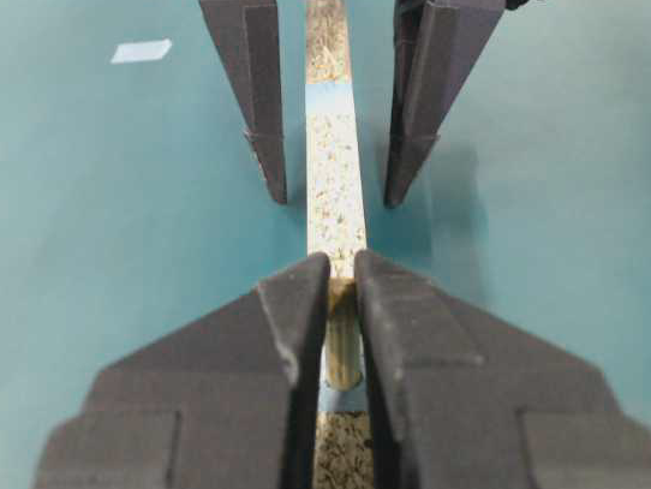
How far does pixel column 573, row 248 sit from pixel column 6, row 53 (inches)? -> 11.3
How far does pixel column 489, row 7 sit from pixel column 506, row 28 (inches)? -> 5.6
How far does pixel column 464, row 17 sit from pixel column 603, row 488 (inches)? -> 8.3
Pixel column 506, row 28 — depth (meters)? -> 0.394
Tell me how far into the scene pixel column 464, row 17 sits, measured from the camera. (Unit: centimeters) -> 26.1
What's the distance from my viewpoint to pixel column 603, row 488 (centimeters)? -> 7.7
